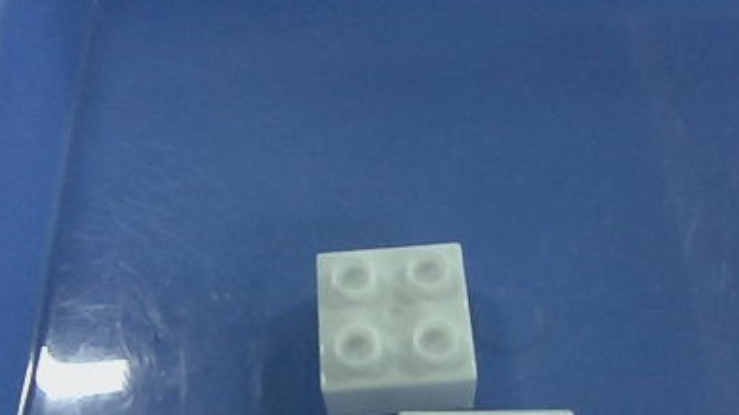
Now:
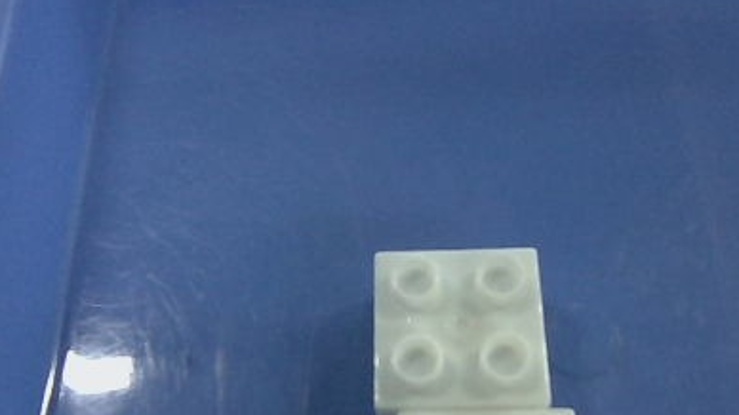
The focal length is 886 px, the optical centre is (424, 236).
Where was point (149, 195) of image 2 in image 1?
[122, 191]
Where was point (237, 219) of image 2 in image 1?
[201, 213]
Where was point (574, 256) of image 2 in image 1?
[504, 245]
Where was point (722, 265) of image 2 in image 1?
[636, 254]
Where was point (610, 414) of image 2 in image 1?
[531, 385]
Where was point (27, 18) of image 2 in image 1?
[10, 31]
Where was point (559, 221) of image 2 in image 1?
[491, 215]
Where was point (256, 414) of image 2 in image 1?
[215, 385]
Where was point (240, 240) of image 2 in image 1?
[204, 232]
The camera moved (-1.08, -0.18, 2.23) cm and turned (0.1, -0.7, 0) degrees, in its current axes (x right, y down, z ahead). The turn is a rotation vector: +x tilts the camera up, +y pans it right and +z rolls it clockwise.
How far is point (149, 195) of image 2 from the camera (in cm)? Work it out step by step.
In image 1: (122, 191)
Lens distortion: small
With the camera's turn undone = (122, 191) rotated by (-0.1, 0.7, 0) degrees = (134, 193)
Disparity in x = 134 - 149 = -15 px
Pixels from centre = 134 - 424 = -290 px
Depth = (focal length · move right - pixels from centre · move ahead) / disparity = (886 · (-1.08) - (-290) · 2.23) / (-15) = (-956.88 - (-646.7)) / (-15) = -310.18 / (-15) = 20.7 cm
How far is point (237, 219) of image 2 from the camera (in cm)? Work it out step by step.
In image 1: (201, 213)
Lens distortion: small
With the camera's turn undone = (201, 213) rotated by (-0.1, 0.7, 0) degrees = (212, 215)
Disparity in x = 212 - 237 = -25 px
Pixels from centre = 212 - 424 = -212 px
Depth = (focal length · move right - pixels from centre · move ahead) / disparity = (886 · (-1.08) - (-212) · 2.23) / (-25) = (-956.88 - (-472.76)) / (-25) = -484.12 / (-25) = 19.4 cm
